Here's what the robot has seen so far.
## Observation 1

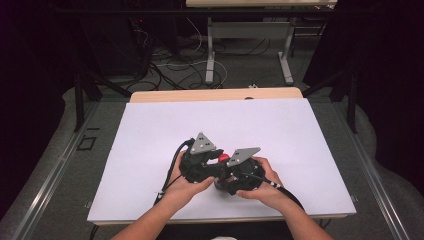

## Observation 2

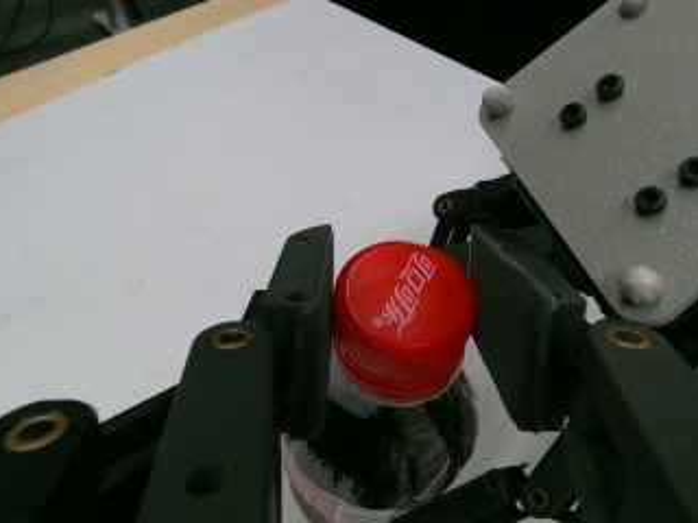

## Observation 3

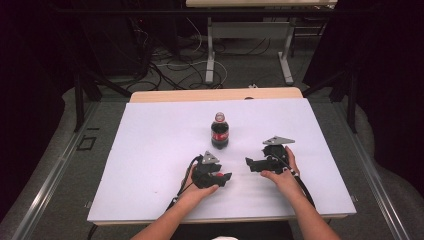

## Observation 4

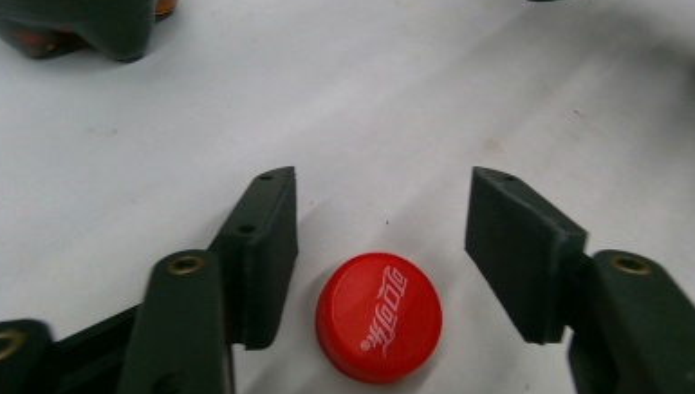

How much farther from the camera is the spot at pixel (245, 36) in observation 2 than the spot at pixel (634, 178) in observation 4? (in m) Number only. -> 0.348
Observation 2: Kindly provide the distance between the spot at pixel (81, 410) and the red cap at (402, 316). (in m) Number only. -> 0.061
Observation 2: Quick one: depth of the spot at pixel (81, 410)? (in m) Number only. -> 0.062
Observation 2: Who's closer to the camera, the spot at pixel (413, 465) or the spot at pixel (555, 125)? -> spot at pixel (555, 125)
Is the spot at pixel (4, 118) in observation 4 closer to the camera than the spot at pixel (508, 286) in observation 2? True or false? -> False
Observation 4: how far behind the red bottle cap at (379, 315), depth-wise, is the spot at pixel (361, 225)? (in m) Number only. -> 0.023
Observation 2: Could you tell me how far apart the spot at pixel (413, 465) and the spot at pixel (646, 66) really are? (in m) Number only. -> 0.109
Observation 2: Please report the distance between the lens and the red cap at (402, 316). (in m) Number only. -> 0.101
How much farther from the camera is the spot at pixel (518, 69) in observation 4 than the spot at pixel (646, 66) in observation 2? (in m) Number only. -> 0.084
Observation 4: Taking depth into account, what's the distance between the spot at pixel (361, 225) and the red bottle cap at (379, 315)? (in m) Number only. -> 0.031
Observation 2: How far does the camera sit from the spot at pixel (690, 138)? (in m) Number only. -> 0.074
